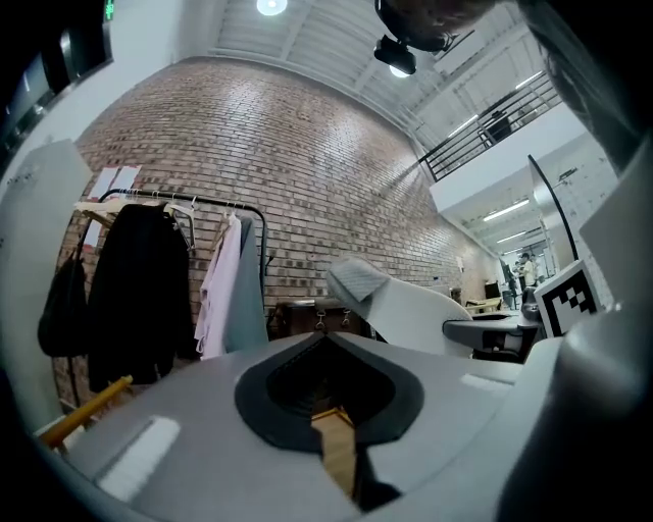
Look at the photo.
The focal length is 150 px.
Estimate the camera's range to the spot at (x=402, y=123). No need to be exact. Tell me briefly.
It's 3.4 meters away.
Estimate the camera's range to the spot at (x=333, y=235). No need to be exact. Tell me briefly.
It's 1.2 meters away.
Estimate the camera's range to the spot at (x=298, y=138). No need to be exact. Tell me briefly.
It's 1.3 meters away.
Estimate the camera's range to the spot at (x=311, y=139). No need to be exact. Tell me briefly.
It's 1.4 meters away.
